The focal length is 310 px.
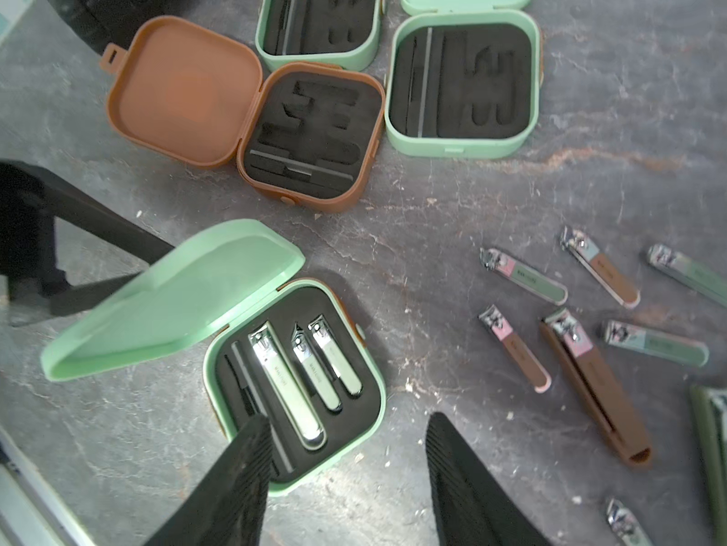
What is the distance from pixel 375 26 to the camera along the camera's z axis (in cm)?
25.3

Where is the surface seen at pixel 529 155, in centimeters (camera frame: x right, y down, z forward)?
(12.5, -8.3, 23.5)

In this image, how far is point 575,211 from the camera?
224 mm

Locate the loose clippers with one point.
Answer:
(592,378)

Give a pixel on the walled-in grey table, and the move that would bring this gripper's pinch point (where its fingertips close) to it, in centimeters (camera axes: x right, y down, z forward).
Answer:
[440,212], offset (6.2, -9.2, 14.0)

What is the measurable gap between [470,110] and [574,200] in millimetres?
98

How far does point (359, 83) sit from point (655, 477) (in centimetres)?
31.6

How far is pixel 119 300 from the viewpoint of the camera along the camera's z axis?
117 millimetres

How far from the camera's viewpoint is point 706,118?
8.90 inches

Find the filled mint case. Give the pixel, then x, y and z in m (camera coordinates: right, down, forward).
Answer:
(380,406), at (0.011, 0.083, 0.210)

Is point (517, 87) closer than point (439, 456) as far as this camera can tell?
No

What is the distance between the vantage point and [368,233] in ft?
0.79

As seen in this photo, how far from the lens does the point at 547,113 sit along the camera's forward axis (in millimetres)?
238

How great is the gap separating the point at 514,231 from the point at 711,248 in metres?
0.12

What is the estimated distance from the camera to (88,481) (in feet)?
0.75

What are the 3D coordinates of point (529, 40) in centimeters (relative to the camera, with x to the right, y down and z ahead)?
(12.7, -16.7, 23.7)

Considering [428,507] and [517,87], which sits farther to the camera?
[517,87]

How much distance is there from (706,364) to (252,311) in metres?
0.29

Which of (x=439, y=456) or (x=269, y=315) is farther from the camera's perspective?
(x=269, y=315)

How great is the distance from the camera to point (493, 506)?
64 mm
